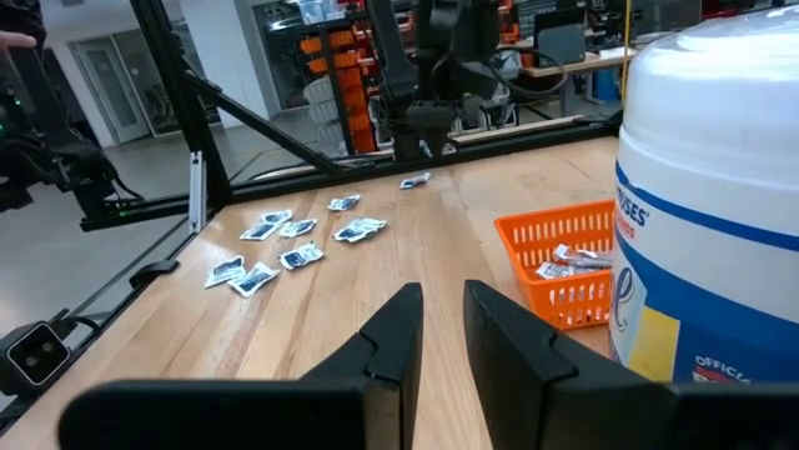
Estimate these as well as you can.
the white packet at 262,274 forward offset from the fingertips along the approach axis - 13.3 in
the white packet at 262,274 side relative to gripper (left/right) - left
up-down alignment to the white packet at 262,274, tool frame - down: 6.6 in
